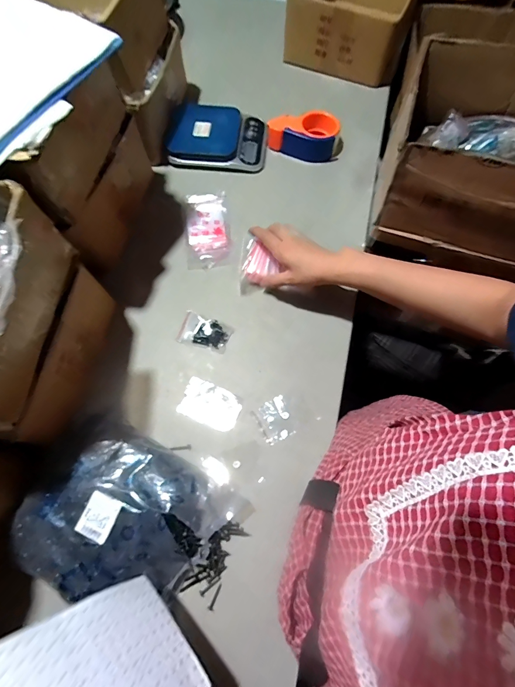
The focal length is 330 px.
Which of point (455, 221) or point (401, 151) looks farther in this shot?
point (455, 221)

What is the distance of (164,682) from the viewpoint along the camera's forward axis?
30.0cm

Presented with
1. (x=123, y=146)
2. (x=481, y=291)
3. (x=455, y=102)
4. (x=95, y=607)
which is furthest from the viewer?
(x=455, y=102)

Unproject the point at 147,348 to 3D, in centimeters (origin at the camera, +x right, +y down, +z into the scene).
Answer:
(-17.9, 0.8, 53.9)

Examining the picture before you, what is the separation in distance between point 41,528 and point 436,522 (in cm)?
44.2

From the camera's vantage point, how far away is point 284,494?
0.468 metres

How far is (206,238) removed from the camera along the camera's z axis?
60.4cm

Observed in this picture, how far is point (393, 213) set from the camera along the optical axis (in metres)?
0.531

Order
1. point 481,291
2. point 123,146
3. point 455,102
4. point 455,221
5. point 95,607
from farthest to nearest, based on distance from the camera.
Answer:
point 455,102 → point 123,146 → point 455,221 → point 481,291 → point 95,607

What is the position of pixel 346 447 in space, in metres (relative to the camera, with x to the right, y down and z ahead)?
(0.111, 0.129, 0.409)

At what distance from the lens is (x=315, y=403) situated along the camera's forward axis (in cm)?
51.3

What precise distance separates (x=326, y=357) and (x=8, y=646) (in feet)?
1.511

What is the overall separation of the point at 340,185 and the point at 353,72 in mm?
330

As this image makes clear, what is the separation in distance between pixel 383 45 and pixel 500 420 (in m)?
0.860

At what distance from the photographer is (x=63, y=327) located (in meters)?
0.444

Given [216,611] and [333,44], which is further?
[333,44]

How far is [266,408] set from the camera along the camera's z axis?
513mm

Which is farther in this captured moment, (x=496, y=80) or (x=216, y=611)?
(x=496, y=80)

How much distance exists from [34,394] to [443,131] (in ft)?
2.578

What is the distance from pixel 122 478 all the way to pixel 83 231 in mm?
365

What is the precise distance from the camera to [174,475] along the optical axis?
1.415ft

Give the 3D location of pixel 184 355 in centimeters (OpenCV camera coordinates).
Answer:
(-12.0, 2.0, 54.0)

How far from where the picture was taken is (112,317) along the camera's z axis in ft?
1.796
